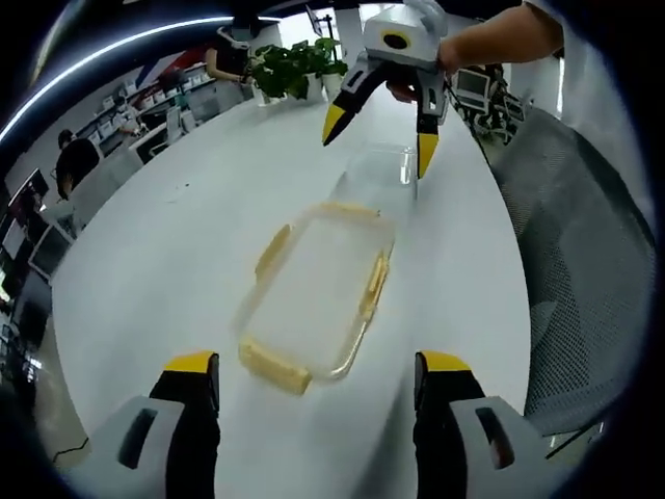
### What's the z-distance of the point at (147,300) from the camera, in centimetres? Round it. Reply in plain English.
The point at (147,300) sits 21 centimetres from the camera.

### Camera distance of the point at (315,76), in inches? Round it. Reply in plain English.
Seen from the camera, the point at (315,76) lies at a depth of 23 inches.

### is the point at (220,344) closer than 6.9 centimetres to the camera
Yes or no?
No

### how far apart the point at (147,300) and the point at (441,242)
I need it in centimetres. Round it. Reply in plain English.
A straight line from the point at (147,300) to the point at (441,242) would be 37 centimetres long.

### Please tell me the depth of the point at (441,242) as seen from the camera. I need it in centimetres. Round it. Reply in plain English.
Relative to the camera, the point at (441,242) sits at a depth of 21 centimetres.

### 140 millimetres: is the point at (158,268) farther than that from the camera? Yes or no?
Yes

